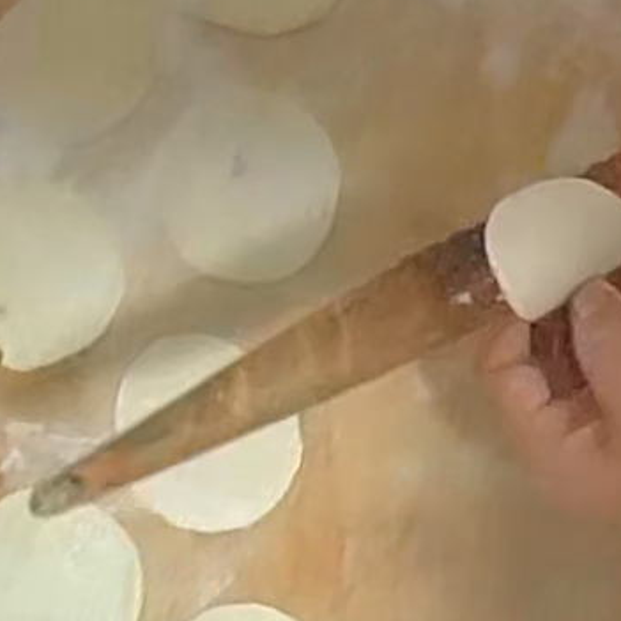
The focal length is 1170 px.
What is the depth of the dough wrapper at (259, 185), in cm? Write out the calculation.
Edge pixels: (247, 87), (247, 285)
Physical size: about 7.9 cm
Apparent size = 285 - 87 = 198 px
Depth = focal length * physical size / apparent size = 1170 * 7.9 / 198 = 46.7 cm
